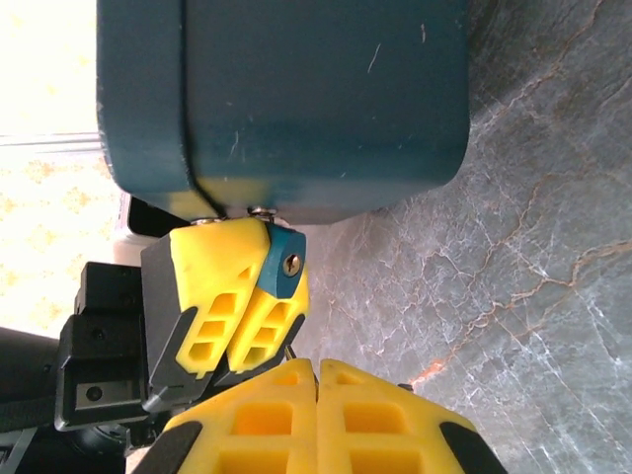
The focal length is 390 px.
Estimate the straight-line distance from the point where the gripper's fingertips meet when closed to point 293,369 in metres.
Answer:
0.01

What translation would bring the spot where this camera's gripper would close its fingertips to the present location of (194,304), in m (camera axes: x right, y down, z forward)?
(-0.044, -0.011, 0.039)

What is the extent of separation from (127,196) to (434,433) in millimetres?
192

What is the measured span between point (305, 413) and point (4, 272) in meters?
0.84

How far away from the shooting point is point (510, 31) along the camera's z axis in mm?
124

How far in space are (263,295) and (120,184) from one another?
0.08 m

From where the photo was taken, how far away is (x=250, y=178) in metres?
0.08

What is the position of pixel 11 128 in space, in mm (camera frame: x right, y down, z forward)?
(-585, -199, 725)

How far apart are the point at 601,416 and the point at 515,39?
11.8cm

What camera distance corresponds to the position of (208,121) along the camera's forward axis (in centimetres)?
7.7

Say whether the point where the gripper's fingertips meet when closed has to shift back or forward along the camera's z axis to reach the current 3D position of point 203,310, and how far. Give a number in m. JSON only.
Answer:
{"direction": "forward", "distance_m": 0.042}

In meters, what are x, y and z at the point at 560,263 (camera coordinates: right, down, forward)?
(0.074, 0.009, 0.118)

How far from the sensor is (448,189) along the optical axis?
161mm

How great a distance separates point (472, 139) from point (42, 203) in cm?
84.5

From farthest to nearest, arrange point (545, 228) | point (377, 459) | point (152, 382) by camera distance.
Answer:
point (152, 382), point (545, 228), point (377, 459)

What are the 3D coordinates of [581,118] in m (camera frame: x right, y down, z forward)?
(0.073, -0.032, 0.107)

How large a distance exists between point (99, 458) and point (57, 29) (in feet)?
1.95

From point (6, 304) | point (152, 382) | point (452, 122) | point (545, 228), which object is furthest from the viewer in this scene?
point (6, 304)

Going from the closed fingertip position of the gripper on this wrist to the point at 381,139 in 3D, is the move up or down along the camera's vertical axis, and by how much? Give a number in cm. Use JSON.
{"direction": "up", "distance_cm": 5.5}

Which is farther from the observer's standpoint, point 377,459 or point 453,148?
point 453,148

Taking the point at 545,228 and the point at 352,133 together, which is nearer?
the point at 352,133

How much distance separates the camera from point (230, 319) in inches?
5.73

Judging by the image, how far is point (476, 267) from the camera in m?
0.15

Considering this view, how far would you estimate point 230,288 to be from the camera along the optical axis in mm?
137

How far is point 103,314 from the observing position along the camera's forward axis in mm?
168

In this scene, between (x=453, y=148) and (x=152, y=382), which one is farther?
(x=152, y=382)

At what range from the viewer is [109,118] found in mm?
75
